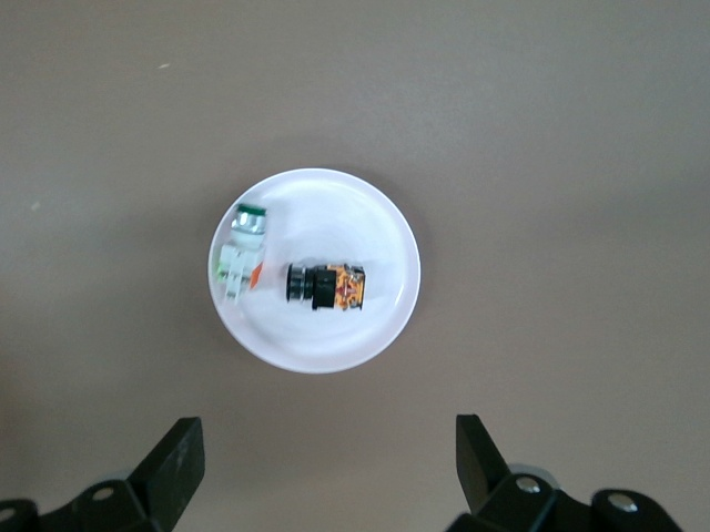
left-right and up-down from the tool axis to the switch at <327, 287>: 1.3 centimeters to the left; 1.9 centimeters up.
distance from camera to the switch at <327, 287>: 36.9 centimeters.
